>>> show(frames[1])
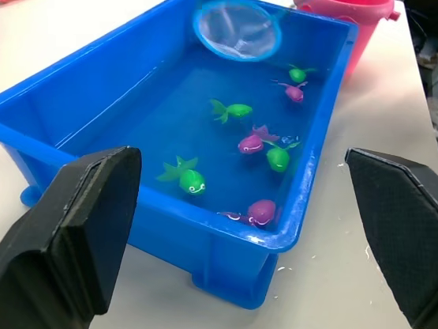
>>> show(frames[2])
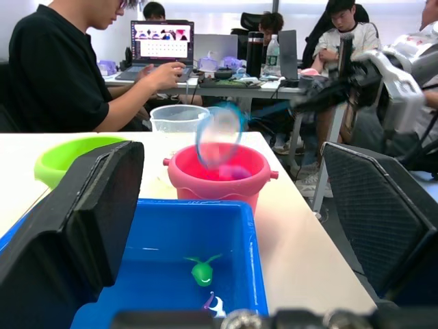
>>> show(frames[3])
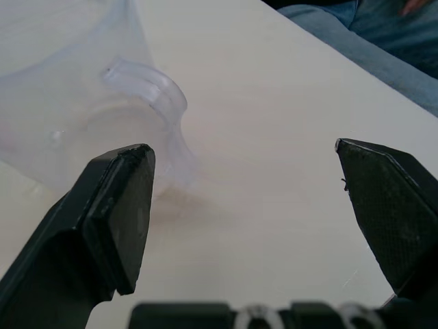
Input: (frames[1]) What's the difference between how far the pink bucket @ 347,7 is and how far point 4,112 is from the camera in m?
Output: 0.138
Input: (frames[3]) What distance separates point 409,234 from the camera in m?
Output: 0.062
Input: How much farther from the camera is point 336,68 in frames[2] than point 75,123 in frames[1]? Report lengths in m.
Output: 0.065
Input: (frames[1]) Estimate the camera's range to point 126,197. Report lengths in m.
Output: 0.082
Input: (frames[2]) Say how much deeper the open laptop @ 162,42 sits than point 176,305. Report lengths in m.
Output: 1.215
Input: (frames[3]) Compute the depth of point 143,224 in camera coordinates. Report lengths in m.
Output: 0.081
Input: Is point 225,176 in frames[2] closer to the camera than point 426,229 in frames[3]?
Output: no
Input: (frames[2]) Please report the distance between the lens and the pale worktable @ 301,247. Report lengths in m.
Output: 0.327
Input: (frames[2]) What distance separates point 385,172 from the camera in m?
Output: 0.069
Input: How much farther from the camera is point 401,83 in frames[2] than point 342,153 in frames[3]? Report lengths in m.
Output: 0.165
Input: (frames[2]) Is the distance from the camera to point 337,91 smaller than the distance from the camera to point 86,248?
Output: no
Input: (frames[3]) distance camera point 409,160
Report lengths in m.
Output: 0.071
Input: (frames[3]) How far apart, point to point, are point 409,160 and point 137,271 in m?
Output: 0.079
